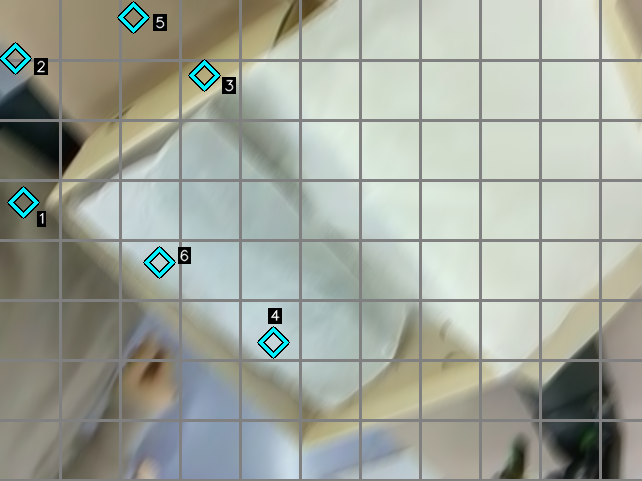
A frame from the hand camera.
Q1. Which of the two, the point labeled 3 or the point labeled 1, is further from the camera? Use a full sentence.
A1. Of the point labeled 3 and the point labeled 1, the one with the larger depth is the point labeled 1.

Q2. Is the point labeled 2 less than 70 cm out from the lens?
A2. yes

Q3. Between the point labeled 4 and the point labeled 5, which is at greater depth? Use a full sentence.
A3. Comparing the point labeled 4 with the point labeled 5, the object at greater depth is the point labeled 4.

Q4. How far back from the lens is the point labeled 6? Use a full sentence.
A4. From where the picture was taken, the point labeled 6 is about 48.9 cm away.

